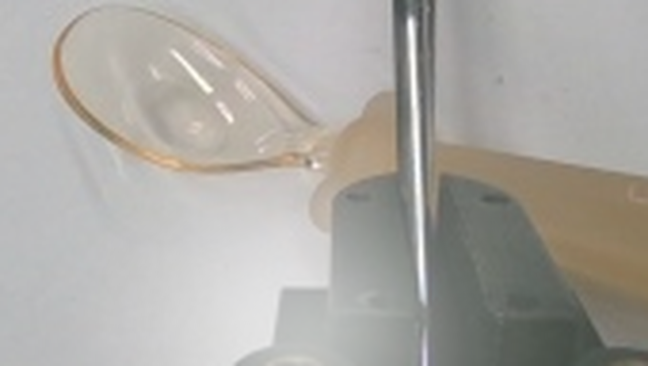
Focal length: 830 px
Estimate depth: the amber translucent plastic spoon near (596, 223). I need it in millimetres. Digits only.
109
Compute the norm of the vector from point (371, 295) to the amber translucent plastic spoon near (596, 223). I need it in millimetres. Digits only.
45
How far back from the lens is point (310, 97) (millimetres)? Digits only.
143
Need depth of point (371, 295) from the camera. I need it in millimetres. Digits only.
78
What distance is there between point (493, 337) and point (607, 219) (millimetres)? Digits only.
44
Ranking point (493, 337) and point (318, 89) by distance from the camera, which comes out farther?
point (318, 89)
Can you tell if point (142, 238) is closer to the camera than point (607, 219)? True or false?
False
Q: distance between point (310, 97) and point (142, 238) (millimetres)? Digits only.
37
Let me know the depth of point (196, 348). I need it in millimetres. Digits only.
132
